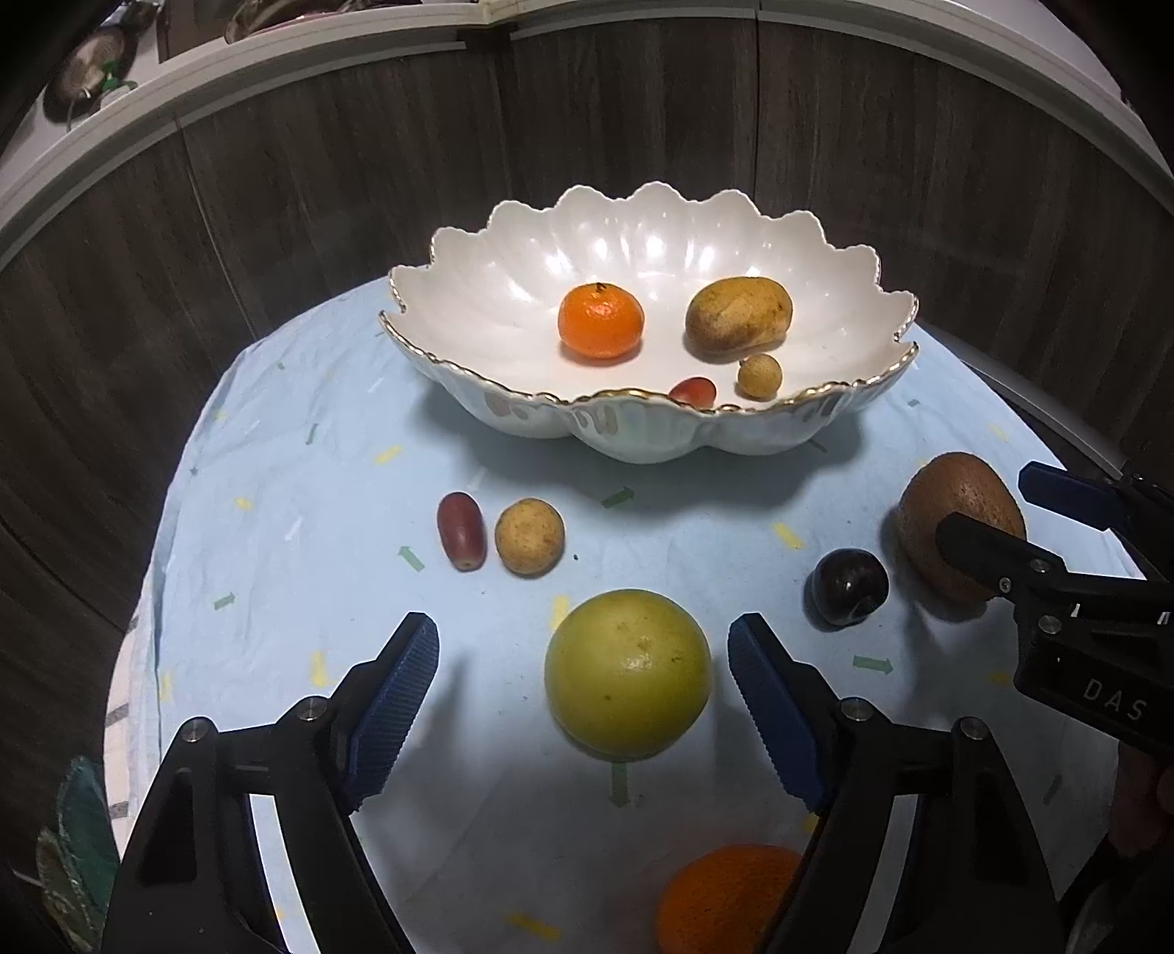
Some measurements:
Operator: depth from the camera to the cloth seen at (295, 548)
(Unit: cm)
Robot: It's roughly 17.8 cm from the lens.
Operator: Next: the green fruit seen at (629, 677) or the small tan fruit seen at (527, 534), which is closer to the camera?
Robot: That's the green fruit.
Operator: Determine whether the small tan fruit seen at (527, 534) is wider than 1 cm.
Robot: Yep
